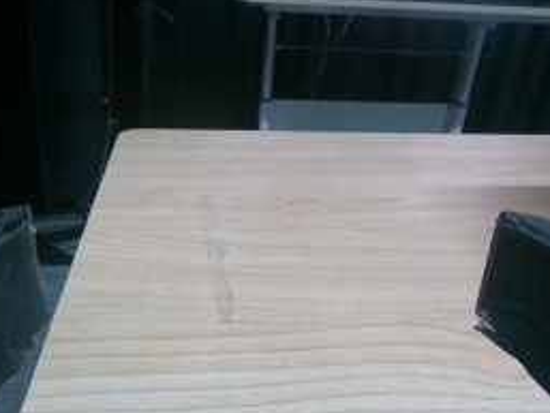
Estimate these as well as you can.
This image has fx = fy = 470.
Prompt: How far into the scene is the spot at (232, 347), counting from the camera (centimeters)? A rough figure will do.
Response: 19 centimeters

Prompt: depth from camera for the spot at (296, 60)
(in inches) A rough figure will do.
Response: 46 inches

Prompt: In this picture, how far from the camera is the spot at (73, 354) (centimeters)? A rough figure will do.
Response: 18 centimeters

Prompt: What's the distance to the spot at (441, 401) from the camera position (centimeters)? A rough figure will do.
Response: 18 centimeters

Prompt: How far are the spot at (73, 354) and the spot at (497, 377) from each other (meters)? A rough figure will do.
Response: 0.17 meters

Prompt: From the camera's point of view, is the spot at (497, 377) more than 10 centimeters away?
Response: Yes

